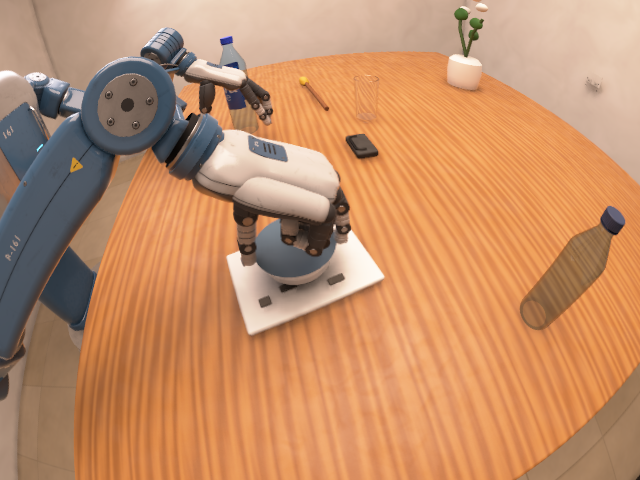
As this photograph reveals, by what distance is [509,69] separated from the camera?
184.9cm

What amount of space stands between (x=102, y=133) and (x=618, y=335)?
0.750m

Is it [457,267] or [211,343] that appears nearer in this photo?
[211,343]

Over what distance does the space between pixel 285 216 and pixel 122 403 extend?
383mm

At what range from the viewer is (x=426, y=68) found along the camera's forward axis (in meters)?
1.211

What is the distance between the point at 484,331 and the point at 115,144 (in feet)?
1.566

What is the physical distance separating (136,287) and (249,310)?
0.808 feet

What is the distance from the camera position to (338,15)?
1947 mm

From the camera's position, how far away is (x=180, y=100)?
291 mm

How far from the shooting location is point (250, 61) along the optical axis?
2108 millimetres

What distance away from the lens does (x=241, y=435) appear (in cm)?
28.7

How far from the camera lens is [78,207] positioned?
0.165 metres

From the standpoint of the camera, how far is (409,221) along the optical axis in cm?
50.3

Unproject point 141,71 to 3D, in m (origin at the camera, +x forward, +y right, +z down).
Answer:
(0.153, -0.131, -0.123)

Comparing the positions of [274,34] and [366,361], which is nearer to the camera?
[366,361]

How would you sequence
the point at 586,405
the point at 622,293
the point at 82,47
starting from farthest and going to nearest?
the point at 82,47 > the point at 622,293 > the point at 586,405

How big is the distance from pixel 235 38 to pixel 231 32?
0.068m

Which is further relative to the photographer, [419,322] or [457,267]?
[457,267]

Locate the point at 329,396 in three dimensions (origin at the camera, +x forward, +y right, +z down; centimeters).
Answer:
(31.8, 1.2, 19.6)

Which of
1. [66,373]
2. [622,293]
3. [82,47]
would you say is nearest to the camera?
[622,293]

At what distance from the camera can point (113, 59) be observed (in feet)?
5.456

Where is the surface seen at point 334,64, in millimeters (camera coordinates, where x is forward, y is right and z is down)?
(1290, 76, -920)

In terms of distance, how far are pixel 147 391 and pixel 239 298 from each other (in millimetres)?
209
